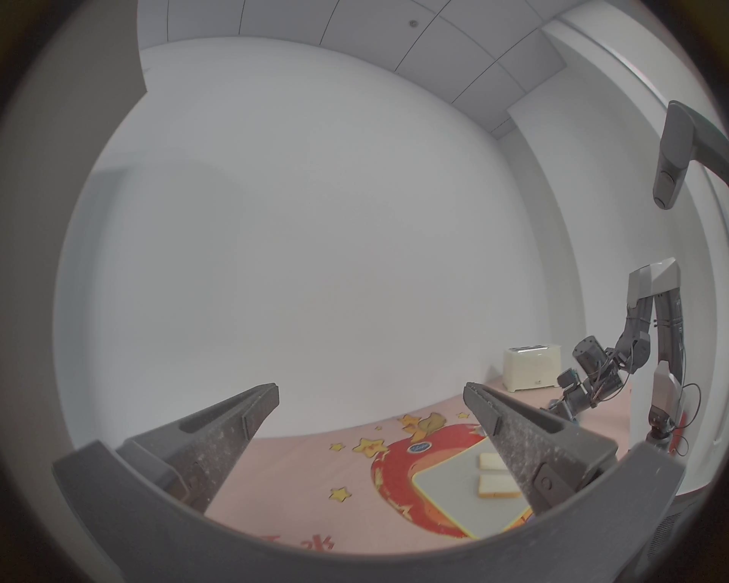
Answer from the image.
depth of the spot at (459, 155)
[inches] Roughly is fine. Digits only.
43
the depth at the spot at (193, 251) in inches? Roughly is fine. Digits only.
16
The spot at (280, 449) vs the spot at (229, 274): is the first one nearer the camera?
yes
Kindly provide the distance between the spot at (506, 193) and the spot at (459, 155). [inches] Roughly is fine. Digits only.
23
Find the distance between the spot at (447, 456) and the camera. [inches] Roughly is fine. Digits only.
13
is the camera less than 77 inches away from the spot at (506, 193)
yes
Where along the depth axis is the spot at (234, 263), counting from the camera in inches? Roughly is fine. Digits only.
18
